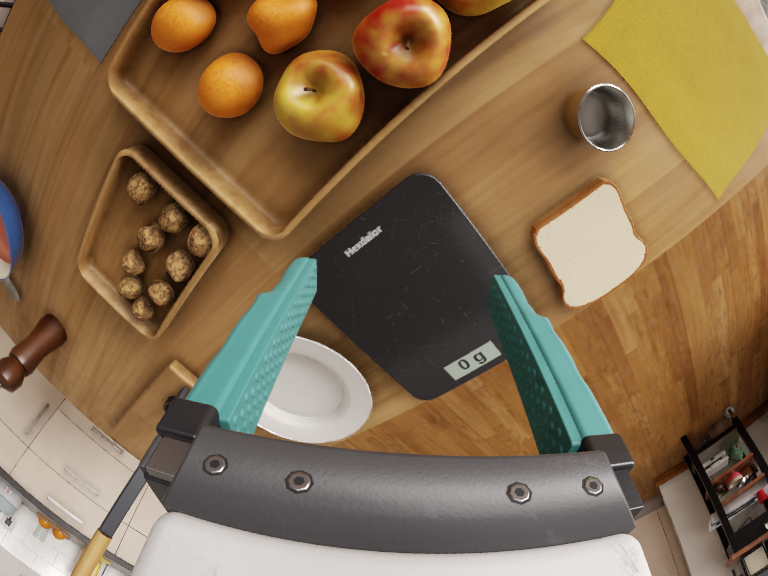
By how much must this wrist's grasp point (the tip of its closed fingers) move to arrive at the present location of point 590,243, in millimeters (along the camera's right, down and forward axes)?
(188, -40, 141)

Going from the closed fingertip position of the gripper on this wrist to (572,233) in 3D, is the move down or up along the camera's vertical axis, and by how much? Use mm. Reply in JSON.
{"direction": "up", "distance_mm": 48}

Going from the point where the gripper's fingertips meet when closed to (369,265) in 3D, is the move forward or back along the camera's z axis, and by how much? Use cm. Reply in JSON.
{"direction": "forward", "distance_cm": 16.4}

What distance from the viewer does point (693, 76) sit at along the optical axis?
0.726 feet

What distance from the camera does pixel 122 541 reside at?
1086 mm

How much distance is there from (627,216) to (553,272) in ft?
0.31

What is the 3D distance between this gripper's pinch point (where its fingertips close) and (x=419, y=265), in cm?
16.3

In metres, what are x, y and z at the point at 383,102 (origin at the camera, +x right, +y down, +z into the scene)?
(0.000, -0.151, 0.270)

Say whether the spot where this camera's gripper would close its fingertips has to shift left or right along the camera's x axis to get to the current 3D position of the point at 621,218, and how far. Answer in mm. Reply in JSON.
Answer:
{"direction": "right", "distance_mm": 218}

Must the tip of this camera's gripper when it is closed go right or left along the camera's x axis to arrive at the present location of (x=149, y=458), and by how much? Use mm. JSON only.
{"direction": "left", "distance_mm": 58}

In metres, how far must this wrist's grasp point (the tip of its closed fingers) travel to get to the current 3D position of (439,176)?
0.17

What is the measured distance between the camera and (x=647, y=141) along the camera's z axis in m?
0.27

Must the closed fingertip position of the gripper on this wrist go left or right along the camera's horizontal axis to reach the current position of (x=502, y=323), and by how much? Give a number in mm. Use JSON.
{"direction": "right", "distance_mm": 39}

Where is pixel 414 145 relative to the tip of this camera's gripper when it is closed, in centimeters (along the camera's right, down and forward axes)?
(1.7, -11.8, 12.4)

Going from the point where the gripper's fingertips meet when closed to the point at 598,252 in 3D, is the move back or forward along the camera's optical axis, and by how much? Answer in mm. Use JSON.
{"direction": "forward", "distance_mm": 145}

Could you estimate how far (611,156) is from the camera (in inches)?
10.93

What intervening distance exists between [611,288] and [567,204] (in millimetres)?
110

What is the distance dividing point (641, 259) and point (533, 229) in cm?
13.1

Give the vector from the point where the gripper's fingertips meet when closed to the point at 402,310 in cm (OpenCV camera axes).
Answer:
(0.9, 2.4, 18.5)

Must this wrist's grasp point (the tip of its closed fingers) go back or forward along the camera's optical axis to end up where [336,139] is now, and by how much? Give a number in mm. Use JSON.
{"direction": "forward", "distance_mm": 86}
